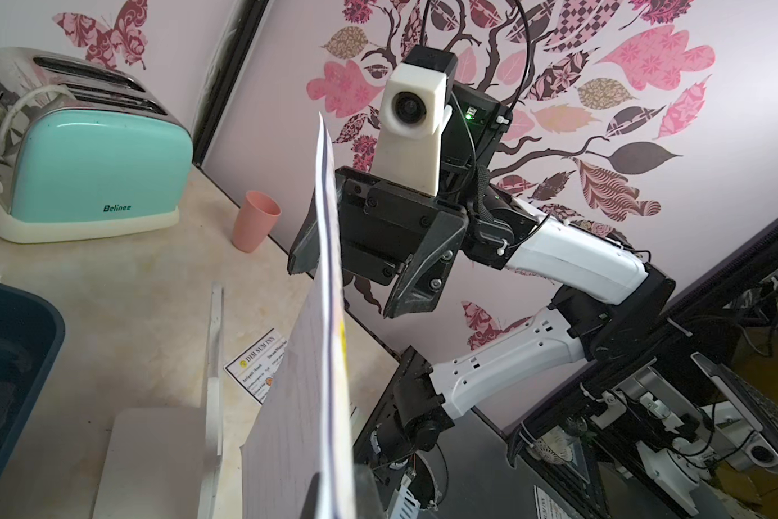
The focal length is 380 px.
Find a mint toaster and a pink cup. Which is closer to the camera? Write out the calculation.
Mint toaster: pixel (85, 174), depth ~ 51.2 cm
Pink cup: pixel (257, 216), depth ~ 74.4 cm
Comparison: 51.2 < 74.4
Answer: mint toaster
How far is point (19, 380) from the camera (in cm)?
39.5
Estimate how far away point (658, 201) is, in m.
0.64
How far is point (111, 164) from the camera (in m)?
0.53
